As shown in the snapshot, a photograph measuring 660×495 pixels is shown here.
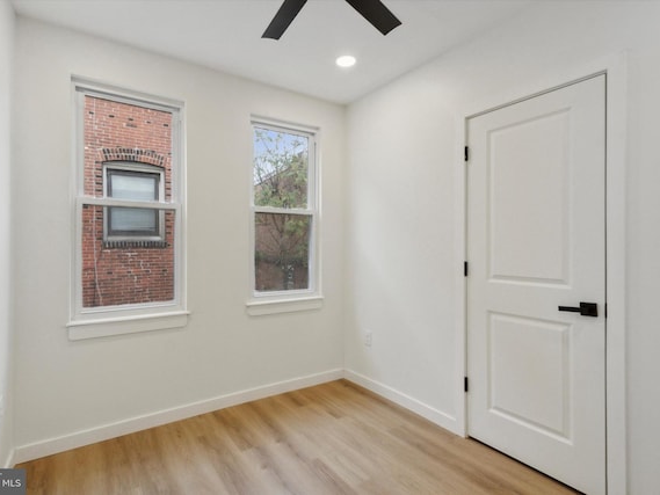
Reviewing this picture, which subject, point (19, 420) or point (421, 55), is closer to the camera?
point (19, 420)

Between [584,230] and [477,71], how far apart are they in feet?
4.07

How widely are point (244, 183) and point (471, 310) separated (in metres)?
2.00

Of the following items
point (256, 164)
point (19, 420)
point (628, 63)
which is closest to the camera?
point (628, 63)

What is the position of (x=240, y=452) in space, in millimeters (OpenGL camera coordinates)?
(-571, -1306, -2292)

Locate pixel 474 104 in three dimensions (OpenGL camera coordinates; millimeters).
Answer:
(956, 945, -2447)

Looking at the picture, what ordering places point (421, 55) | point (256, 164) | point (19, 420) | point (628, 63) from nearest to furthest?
point (628, 63) → point (19, 420) → point (421, 55) → point (256, 164)

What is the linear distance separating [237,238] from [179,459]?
62.8 inches

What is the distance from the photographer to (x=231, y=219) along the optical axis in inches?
116

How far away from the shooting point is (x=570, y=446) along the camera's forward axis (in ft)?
6.55

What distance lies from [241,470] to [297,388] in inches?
47.1

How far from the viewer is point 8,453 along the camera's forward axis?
2009 millimetres

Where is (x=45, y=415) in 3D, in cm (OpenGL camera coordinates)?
(-177, -105, -220)

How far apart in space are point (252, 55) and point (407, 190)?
156 cm

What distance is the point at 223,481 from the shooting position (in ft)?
6.61

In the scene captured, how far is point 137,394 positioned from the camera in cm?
253

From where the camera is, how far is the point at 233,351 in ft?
9.72

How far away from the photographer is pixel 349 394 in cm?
322

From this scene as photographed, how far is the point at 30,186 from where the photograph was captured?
2160 mm

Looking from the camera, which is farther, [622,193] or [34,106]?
[34,106]

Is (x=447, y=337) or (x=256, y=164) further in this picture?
(x=256, y=164)

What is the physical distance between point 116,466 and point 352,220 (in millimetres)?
2589

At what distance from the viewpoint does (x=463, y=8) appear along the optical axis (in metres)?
2.16
